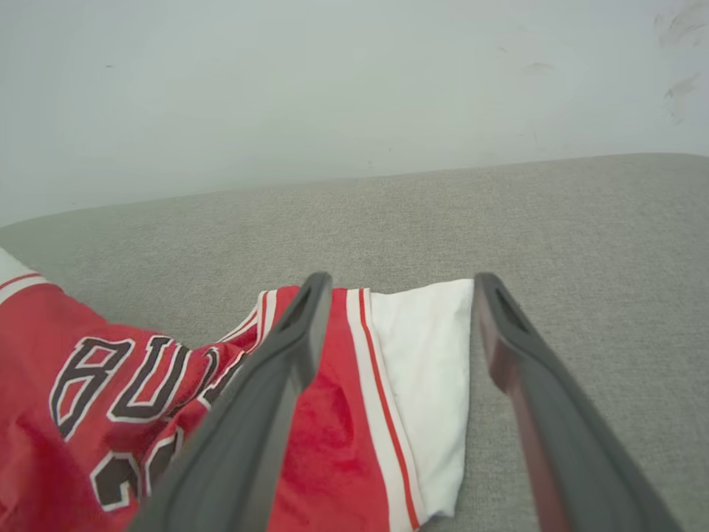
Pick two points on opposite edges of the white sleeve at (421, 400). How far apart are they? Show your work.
True size ≈ 12.9 cm
Edges: (421, 288), (421, 499)
Size in the image = 499 − 288 = 211 px
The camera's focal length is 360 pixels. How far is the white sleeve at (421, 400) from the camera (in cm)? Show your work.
Depth = focal length × true size / size in the image = 360 × 12.9 / 211 = 22.0 cm
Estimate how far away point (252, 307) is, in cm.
28.9
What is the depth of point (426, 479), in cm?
17.4
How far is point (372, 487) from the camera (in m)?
0.17
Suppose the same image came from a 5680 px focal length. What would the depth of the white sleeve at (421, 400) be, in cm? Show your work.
Depth = focal length × true size / size in the image = 5680 × 12.9 / 211 = 347.3 cm
